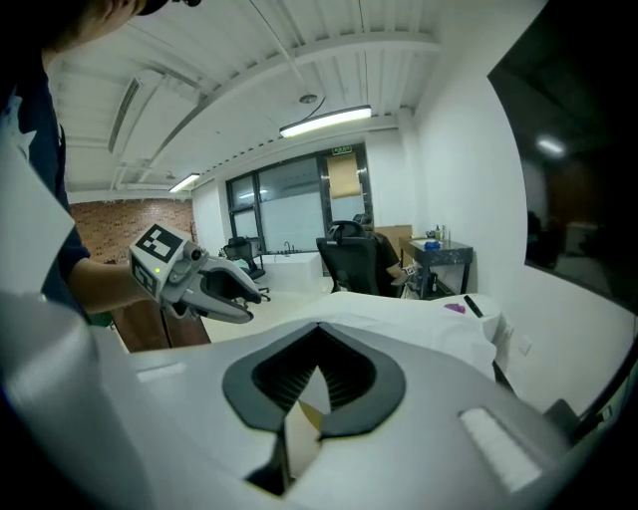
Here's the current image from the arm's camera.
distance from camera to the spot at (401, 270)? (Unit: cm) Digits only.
120.7
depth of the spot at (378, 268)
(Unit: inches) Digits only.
44.7
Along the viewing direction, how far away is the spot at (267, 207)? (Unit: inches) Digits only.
131.1
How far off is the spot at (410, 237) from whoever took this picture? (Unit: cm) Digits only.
193.0
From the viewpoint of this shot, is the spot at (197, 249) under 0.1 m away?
No.
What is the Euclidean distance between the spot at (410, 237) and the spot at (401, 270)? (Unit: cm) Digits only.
98.3
